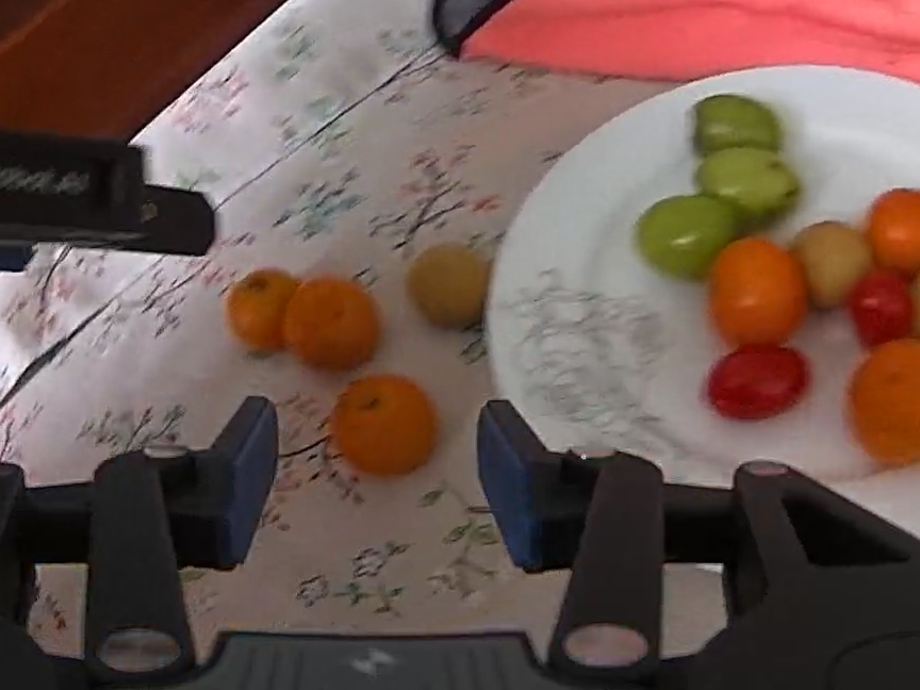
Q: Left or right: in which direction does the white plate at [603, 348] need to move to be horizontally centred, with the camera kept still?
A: Left.
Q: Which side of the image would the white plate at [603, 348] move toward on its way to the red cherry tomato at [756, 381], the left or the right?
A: Right.
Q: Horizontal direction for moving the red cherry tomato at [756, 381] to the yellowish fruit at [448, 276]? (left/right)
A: Left.
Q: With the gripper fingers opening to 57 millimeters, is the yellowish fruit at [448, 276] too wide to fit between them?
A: No.
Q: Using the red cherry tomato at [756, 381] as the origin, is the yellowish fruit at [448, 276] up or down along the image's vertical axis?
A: Up.
